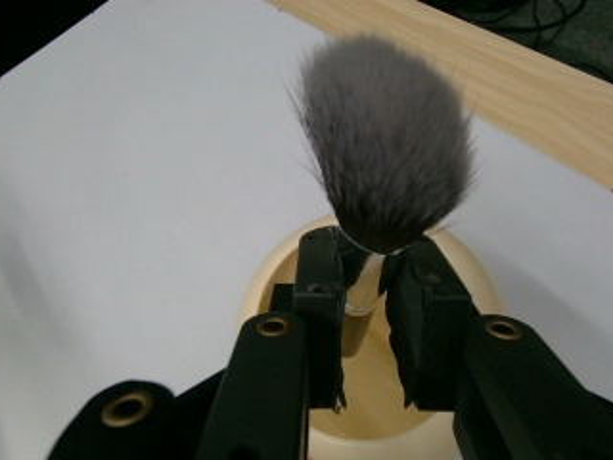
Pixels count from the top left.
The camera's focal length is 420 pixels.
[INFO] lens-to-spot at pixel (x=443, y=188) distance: 7 centimeters.
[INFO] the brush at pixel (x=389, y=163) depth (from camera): 7 centimeters.
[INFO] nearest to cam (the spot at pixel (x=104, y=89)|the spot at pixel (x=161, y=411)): The spot at pixel (x=161, y=411).
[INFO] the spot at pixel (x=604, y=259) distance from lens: 23 centimeters.
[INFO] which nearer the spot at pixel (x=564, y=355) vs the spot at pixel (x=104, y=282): The spot at pixel (x=564, y=355).
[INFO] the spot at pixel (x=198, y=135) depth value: 35 centimeters.
